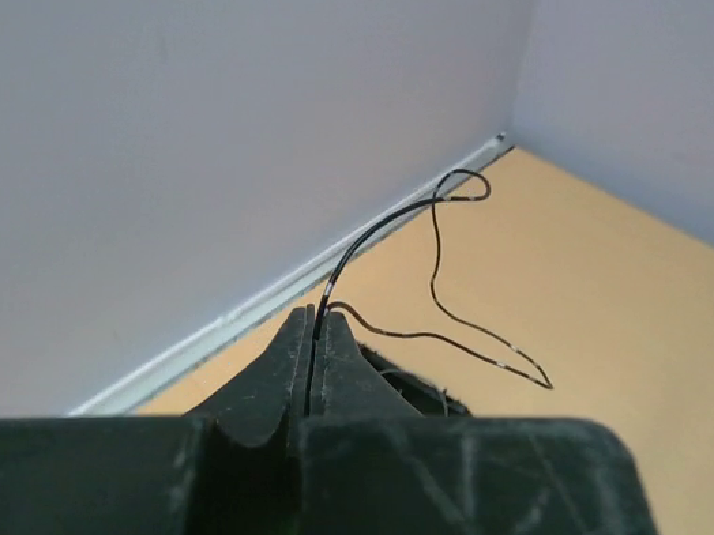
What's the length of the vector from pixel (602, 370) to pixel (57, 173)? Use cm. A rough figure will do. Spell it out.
fifty-five centimetres
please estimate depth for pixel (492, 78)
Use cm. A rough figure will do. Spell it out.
seventy-six centimetres
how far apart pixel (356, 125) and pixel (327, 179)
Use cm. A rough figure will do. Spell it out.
seven centimetres
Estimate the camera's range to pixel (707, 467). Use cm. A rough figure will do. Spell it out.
fifty-one centimetres
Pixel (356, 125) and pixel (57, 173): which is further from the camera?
pixel (356, 125)
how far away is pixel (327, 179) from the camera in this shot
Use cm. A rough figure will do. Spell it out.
sixty-three centimetres
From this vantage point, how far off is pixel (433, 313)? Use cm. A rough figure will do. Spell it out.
sixty-three centimetres
